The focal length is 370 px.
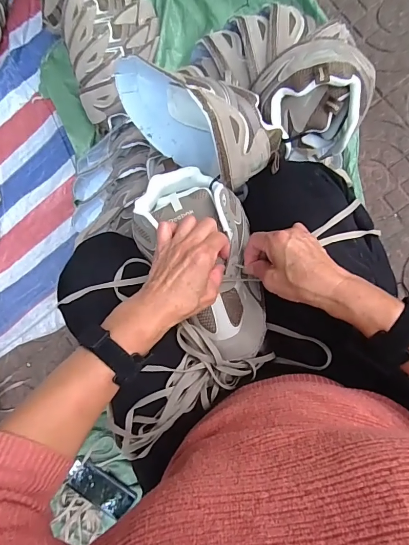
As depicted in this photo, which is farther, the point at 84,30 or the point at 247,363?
the point at 84,30

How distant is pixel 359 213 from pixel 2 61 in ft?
2.939

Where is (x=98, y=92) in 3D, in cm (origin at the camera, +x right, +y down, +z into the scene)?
(-20.6, -35.0, 72.8)

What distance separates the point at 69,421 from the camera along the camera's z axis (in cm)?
33.3

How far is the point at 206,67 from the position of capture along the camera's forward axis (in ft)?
1.778

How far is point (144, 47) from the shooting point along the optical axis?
75.7 cm

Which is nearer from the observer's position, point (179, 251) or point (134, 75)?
point (179, 251)

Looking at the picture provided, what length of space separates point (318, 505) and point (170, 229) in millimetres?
309

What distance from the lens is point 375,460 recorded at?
0.219m

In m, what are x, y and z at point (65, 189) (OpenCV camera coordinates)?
(-0.330, -0.198, 0.890)

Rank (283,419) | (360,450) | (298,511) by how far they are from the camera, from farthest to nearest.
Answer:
(283,419), (360,450), (298,511)

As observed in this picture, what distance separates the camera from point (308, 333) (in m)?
0.452

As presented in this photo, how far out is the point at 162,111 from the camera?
1.785 ft

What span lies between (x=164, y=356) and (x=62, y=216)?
578 millimetres

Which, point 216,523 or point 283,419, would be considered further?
point 283,419

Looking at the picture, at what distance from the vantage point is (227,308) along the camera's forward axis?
1.499 ft

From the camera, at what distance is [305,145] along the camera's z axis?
526 mm

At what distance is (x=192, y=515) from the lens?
219 mm

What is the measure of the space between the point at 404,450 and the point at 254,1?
88.4 centimetres

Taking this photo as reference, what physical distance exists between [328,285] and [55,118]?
2.622 ft

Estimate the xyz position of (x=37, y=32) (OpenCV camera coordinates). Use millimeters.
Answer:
(-402, -578, 899)

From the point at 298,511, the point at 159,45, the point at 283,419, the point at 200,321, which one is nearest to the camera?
the point at 298,511

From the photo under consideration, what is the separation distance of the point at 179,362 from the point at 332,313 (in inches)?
7.86
